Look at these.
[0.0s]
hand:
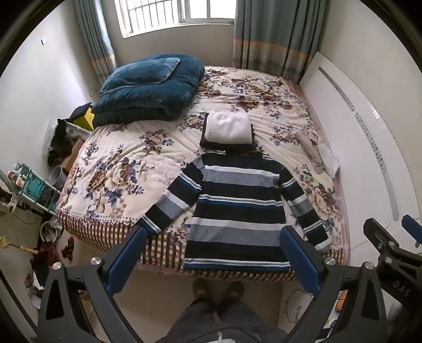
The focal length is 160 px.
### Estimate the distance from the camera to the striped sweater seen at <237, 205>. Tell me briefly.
It's 705 millimetres away.

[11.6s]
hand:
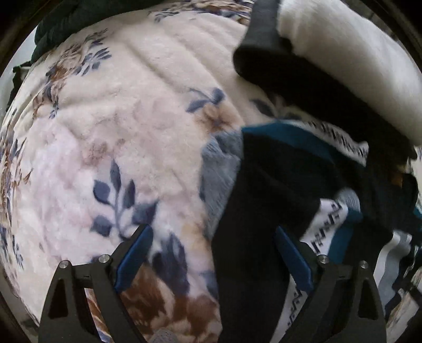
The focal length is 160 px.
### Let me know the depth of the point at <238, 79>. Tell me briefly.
About 130 millimetres from the camera.

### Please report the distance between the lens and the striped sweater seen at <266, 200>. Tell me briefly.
The depth is 107 millimetres.

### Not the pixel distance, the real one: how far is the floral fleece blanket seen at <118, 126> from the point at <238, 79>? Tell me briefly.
It's about 118 millimetres.

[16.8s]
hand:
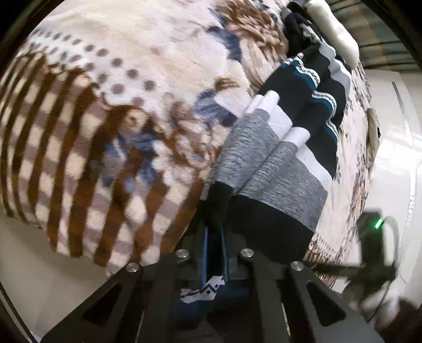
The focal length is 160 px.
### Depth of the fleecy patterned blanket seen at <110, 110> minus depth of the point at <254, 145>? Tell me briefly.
Just about -44 millimetres.

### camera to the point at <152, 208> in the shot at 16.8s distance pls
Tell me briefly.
111 millimetres or so.

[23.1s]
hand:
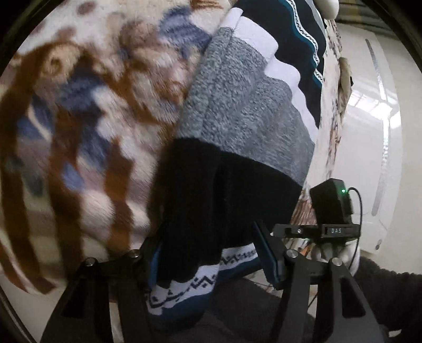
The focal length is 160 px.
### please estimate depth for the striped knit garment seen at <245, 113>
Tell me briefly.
102 millimetres, roughly.

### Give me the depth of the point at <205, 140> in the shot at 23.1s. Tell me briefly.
It's 84 millimetres away.

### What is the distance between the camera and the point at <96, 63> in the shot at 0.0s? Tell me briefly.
Depth: 1267 millimetres.

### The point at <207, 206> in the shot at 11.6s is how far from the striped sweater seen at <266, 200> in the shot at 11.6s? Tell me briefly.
The distance is about 41 millimetres.

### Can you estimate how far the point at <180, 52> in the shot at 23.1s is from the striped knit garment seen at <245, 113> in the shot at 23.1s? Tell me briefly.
I'd say 59 millimetres.

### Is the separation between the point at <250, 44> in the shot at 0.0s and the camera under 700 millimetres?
no

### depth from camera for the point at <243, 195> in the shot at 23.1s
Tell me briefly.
Depth: 125 millimetres.

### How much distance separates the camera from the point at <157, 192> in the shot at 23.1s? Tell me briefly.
Depth: 81 millimetres.

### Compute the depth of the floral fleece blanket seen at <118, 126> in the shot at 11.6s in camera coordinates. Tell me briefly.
Looks like 121 millimetres.

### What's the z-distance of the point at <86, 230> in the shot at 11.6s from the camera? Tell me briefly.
Approximately 105 millimetres.

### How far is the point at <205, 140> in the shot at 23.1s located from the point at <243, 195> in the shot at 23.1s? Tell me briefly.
Straight line: 60 millimetres.

